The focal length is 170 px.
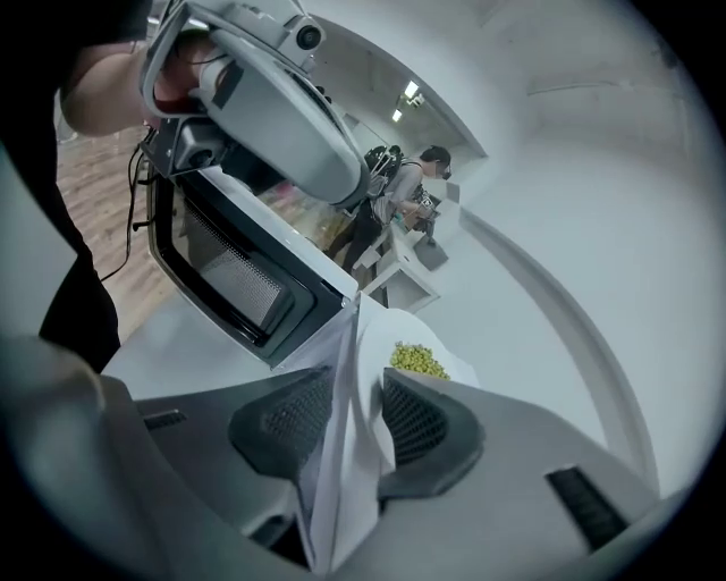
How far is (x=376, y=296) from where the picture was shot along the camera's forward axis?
2.086m

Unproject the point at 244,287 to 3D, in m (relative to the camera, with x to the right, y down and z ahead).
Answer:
(-0.158, 0.001, 0.205)

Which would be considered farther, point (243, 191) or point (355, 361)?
point (243, 191)

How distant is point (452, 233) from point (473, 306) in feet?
3.458

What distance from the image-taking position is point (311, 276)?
0.507ft

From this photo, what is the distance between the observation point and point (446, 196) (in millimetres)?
2056

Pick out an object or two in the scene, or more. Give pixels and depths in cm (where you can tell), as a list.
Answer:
- peas (414, 361): 14.9 cm
- person (414, 187)

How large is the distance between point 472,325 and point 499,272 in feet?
1.550

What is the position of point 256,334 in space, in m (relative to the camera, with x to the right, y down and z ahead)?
(-0.172, 0.077, 0.251)

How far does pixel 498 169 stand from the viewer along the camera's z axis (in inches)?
54.95

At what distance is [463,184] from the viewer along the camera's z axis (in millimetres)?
1583

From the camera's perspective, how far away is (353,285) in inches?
7.01

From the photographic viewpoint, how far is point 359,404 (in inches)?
3.90

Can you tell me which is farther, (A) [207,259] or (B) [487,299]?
(B) [487,299]

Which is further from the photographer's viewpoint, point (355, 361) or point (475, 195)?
point (475, 195)

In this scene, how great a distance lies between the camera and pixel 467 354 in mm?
1036

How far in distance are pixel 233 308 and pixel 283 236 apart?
180 millimetres

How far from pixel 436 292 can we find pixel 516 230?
2.802 ft
